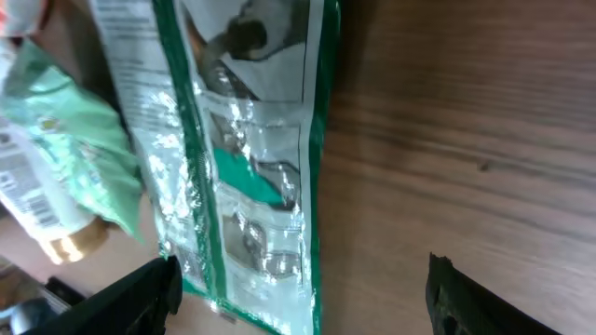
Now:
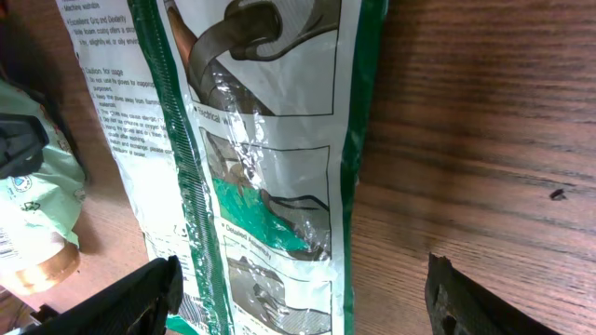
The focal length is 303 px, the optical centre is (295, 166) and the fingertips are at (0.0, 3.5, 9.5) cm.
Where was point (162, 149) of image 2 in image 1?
[173, 125]
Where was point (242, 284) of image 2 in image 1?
[233, 236]
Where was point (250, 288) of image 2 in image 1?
[240, 238]
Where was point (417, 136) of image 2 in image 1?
[372, 115]
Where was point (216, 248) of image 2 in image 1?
[214, 209]
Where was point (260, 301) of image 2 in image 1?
[247, 248]
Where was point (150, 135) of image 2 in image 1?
[164, 113]
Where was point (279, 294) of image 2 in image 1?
[262, 240]
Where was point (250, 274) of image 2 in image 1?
[240, 227]
